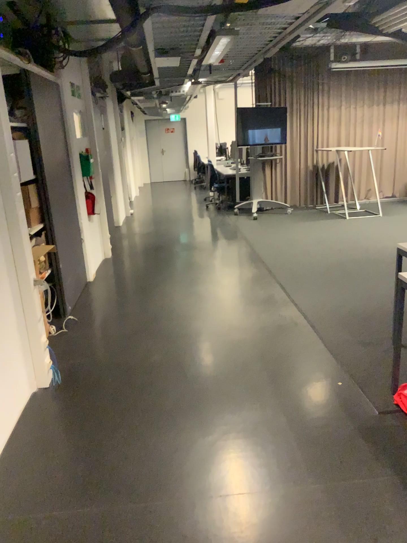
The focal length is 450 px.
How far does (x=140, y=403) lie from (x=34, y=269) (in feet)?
3.81

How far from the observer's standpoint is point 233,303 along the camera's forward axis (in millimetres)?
4109

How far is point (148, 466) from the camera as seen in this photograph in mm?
2152

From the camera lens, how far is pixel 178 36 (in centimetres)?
290

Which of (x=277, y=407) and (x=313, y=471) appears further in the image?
(x=277, y=407)

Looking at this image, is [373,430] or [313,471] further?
[373,430]

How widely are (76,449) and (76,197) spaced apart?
308 centimetres

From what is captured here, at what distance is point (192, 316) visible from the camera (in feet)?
12.7

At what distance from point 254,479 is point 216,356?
1189 mm

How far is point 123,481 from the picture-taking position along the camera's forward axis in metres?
2.07

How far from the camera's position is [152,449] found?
2268 mm

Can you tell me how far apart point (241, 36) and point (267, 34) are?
19cm

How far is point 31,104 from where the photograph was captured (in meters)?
3.60

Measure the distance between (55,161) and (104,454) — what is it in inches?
103

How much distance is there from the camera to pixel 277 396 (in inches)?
104

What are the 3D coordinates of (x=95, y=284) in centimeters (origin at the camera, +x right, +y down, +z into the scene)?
(-114, 20, 479)

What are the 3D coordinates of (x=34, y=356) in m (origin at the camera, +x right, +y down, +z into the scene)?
(-1.03, 0.56, 2.77)

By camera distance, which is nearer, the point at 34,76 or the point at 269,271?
the point at 34,76

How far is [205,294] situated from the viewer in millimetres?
4348

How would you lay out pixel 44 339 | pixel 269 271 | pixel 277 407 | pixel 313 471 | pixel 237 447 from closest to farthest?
pixel 313 471, pixel 237 447, pixel 277 407, pixel 44 339, pixel 269 271

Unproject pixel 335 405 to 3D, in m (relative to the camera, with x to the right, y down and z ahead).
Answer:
(0.74, 0.78, 2.53)

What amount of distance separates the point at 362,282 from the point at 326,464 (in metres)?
2.69

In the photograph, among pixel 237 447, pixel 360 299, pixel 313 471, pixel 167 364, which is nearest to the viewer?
pixel 313 471
